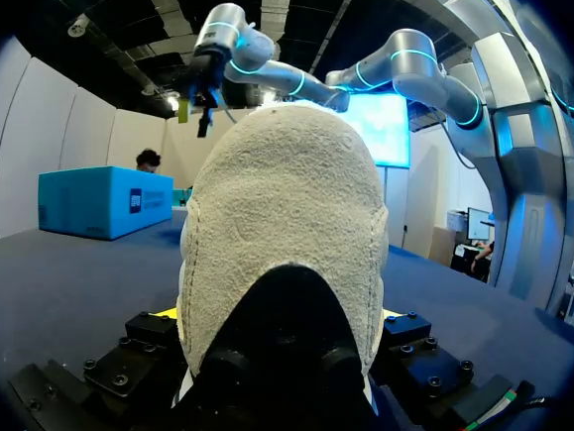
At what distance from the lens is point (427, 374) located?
3.8cm

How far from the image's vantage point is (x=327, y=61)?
9.982ft

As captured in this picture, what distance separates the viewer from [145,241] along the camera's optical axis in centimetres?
33.1

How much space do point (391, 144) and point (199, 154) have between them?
2.11 meters

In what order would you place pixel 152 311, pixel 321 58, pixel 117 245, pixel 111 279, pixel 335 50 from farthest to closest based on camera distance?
pixel 321 58
pixel 335 50
pixel 117 245
pixel 111 279
pixel 152 311

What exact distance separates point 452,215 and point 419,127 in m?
1.82

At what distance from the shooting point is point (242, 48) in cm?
40.0

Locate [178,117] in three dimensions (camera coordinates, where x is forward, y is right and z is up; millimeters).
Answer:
(300, -185, 172)

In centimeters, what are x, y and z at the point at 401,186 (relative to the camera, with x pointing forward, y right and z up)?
(228.5, 139.5, 36.1)

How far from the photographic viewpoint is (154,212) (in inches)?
19.42

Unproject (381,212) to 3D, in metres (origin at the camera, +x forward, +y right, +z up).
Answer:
(0.052, 0.025, 0.001)

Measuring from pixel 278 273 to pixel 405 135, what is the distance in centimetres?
176.0

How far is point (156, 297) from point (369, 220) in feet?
0.62

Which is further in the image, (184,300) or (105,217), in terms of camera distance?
(105,217)

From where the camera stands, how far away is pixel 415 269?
0.30 meters

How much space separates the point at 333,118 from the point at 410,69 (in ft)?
1.56

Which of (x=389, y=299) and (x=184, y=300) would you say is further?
(x=389, y=299)

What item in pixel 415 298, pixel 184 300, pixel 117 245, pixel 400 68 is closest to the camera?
pixel 184 300

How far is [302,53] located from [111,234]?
4173mm

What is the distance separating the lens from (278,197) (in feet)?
0.15

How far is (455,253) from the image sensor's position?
1.84 metres

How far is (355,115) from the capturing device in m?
1.58

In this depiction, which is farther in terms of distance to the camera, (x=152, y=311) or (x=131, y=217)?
(x=131, y=217)
